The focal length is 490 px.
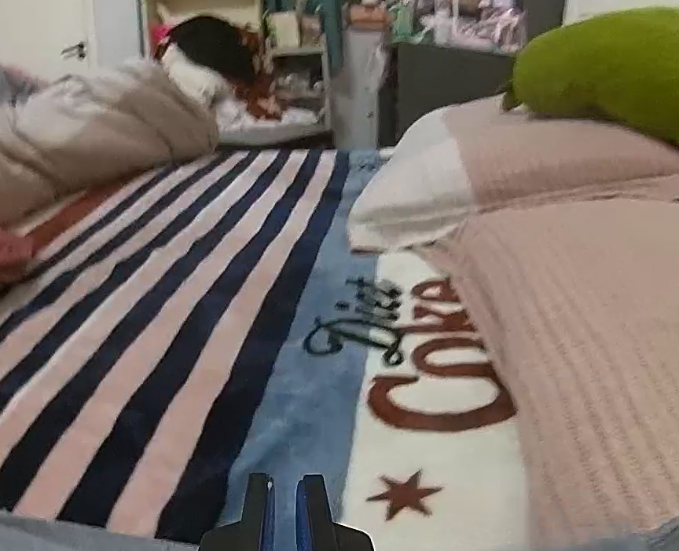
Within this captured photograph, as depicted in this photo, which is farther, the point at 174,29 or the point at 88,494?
the point at 174,29

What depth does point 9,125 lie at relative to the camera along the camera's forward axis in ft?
2.217

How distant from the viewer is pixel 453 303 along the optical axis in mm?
444

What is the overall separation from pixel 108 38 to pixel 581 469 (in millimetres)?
3215

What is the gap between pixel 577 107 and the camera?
1.780 feet

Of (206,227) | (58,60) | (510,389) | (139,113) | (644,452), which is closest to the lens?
(644,452)

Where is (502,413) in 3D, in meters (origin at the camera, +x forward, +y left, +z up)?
(0.305, -0.112, -0.088)

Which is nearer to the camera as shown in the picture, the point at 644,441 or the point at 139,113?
the point at 644,441

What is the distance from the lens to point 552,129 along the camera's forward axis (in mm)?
545

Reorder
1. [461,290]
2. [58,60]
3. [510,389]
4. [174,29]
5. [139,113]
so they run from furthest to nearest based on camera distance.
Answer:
1. [58,60]
2. [174,29]
3. [139,113]
4. [461,290]
5. [510,389]

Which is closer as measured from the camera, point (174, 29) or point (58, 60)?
point (174, 29)

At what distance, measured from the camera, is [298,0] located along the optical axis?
90.99 inches

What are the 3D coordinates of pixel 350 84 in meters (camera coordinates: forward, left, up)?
(2.655, -0.085, 1.112)

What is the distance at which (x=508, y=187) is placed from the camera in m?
0.513

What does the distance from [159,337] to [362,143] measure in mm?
2558

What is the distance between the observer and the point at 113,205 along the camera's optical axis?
773 millimetres

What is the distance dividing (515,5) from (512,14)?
0.467 ft

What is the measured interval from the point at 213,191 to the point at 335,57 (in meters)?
1.998

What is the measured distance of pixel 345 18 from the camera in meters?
2.474

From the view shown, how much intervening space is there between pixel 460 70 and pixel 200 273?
36.63 inches

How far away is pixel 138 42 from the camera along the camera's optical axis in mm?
2543

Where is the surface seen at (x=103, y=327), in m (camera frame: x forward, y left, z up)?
(0.413, 0.220, -0.044)

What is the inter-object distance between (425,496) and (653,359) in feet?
0.529
